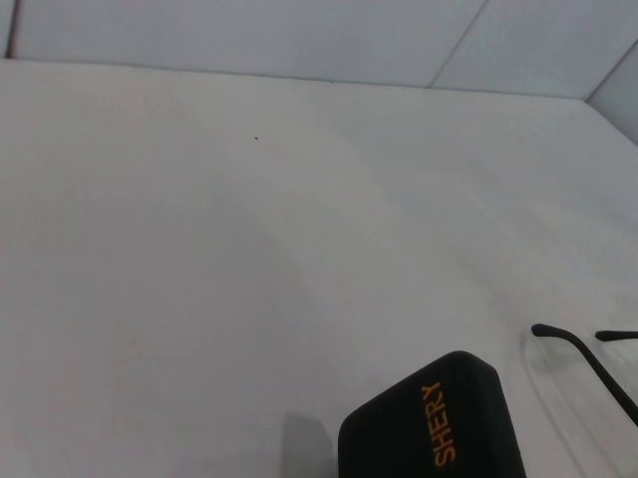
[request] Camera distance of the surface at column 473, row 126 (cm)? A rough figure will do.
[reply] about 59 centimetres
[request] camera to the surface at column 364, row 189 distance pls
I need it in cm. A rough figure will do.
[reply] about 41 centimetres
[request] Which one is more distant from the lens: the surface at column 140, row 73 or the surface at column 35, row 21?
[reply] the surface at column 140, row 73
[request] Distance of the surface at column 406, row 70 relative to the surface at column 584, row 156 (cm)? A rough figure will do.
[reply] about 25 centimetres
